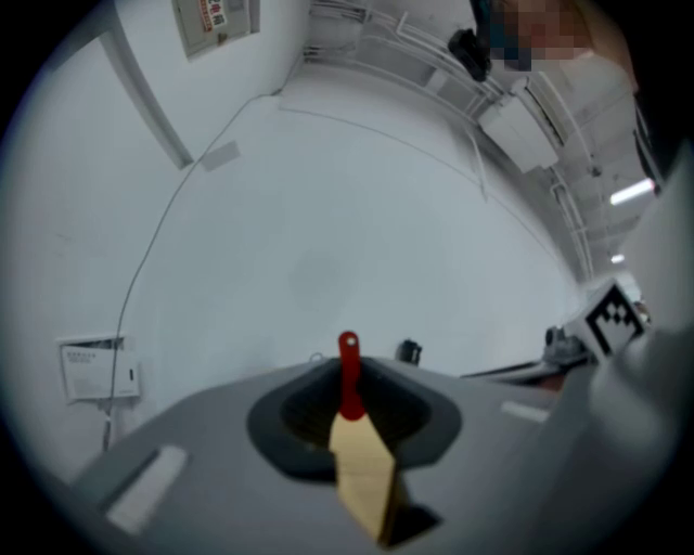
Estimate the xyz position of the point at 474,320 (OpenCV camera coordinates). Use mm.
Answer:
(720, 245, 785)

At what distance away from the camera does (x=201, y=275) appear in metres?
0.502

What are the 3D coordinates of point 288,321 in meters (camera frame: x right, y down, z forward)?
(-0.218, 0.161, 0.569)

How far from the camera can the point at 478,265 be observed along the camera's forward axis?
2.792ft

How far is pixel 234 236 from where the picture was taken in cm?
55.6

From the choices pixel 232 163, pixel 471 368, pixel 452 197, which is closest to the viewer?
pixel 232 163

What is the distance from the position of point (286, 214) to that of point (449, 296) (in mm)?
859

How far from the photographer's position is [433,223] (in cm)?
79.7

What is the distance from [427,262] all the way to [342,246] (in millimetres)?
427

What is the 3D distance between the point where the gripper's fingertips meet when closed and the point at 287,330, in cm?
52.6

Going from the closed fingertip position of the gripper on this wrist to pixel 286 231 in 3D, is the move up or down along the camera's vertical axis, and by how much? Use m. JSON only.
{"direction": "up", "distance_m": 0.237}

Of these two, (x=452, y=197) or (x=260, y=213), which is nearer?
(x=260, y=213)

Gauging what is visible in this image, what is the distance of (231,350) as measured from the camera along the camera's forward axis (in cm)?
49.7

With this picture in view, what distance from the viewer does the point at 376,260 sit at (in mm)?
686

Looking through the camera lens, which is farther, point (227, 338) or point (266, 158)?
point (266, 158)

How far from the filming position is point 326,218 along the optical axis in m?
0.658

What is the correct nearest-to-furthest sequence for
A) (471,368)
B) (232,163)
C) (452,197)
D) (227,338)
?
(227,338) < (232,163) < (471,368) < (452,197)

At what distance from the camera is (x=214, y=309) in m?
0.501

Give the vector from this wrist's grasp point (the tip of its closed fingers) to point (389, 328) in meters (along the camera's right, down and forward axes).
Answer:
(0.165, 0.162, 0.547)

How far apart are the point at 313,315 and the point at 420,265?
1.742 feet

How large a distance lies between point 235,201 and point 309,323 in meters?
0.594

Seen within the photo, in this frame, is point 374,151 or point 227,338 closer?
point 227,338

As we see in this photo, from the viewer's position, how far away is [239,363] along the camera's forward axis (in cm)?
49.7

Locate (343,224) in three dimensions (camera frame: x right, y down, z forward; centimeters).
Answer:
(-2.2, -22.4, 67.2)

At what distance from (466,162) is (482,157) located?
532 mm

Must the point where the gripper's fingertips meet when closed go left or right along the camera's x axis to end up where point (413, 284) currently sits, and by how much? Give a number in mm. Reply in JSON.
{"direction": "right", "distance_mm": 289}

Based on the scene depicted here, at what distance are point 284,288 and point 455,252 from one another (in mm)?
886
